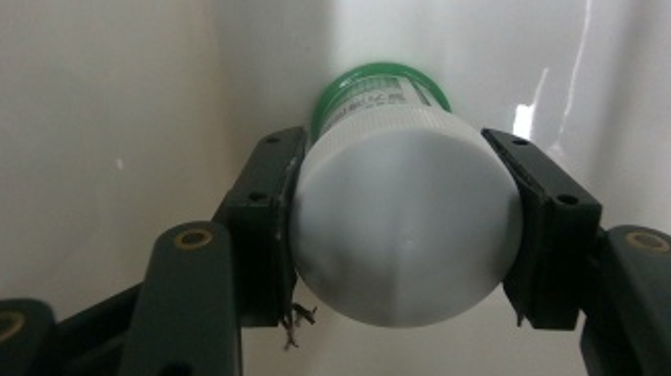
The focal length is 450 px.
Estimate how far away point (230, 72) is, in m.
0.124
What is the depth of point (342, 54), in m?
0.122
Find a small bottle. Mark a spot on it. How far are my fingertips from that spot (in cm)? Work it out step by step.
Where the fingertips would meet: at (382, 170), depth ≈ 11.2 cm
Small bottle: at (406, 215), depth ≈ 7.5 cm
Ahead = object depth - fingertip depth = 7.5 - 11.2 = -3.7 cm
Right of the fingertips ≈ 0.1 cm
Down from the fingertips ≈ 0.5 cm
Distance = sqrt(ahead^2 + right^2 + down^2) = sqrt((-3.7)^2 + 0.1^2 + 0.5^2) = 3.7 cm
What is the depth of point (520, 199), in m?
0.077
